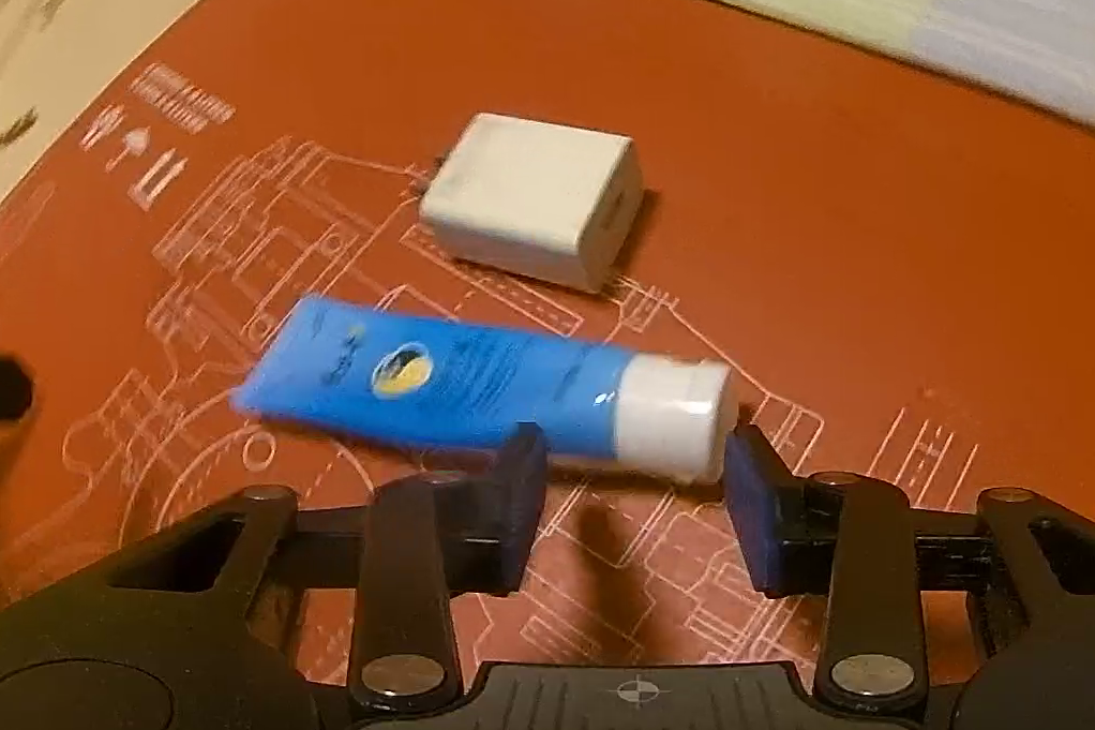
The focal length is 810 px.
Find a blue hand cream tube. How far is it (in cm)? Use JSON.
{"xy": [391, 378], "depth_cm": 19.5}
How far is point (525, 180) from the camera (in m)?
0.218
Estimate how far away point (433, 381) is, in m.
0.191
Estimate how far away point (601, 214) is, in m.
0.212
